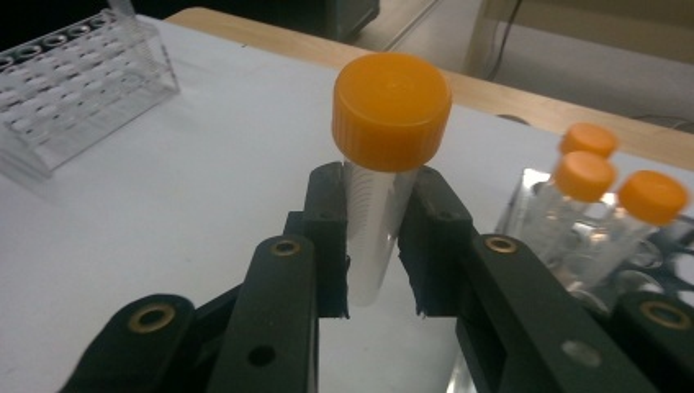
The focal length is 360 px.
The camera sees the orange cap seen at (392, 112) at a depth of 5 cm.
The distance from the camera to the spot at (567, 203) is 15 cm.
The vector from the orange cap seen at (392, 112) to the spot at (657, 97) has a length of 217 cm.
The spot at (149, 130) sits 36 cm from the camera.
Of the pair the spot at (500, 53) and the spot at (102, 271), the one farther out is the spot at (500, 53).
The spot at (658, 262) appears at a camera distance of 18 cm.
Ranking the spot at (657, 97) and the spot at (550, 329) by depth, the farther comes out as the spot at (657, 97).
Straight-line distance, the spot at (658, 262) to the spot at (567, 203): 8 cm.
